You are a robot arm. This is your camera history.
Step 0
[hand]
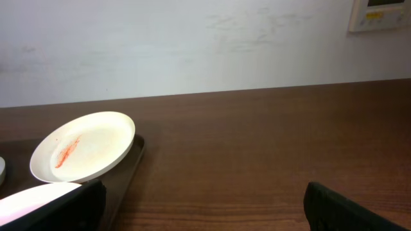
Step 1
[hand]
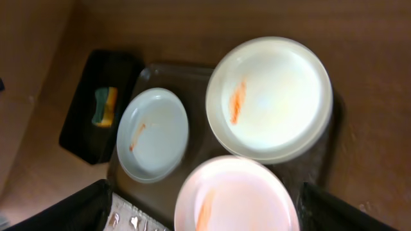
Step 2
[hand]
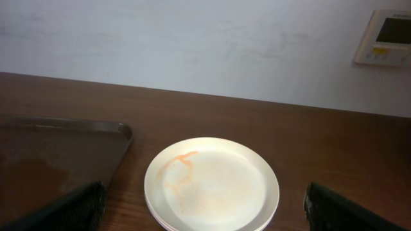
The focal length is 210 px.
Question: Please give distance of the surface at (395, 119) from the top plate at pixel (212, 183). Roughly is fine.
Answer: 59 cm

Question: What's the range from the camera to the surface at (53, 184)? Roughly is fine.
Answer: 30 cm

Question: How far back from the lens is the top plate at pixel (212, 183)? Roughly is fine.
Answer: 31 cm

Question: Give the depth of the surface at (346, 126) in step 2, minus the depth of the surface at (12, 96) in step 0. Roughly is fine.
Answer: -14 cm

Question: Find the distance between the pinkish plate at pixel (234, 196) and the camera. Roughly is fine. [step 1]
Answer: 33 cm

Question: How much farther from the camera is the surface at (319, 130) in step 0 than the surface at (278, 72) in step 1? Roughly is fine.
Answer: 8 cm

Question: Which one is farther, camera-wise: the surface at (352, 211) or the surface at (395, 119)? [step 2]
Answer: the surface at (395, 119)

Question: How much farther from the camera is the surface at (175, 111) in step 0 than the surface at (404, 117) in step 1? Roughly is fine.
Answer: 28 cm

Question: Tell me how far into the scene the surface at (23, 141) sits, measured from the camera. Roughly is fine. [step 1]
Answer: 72 cm

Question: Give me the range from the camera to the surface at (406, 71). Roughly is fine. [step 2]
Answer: 53 cm

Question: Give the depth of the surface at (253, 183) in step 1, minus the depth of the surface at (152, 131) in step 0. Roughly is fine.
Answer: -14 cm

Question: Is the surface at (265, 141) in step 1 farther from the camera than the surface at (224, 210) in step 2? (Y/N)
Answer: Y

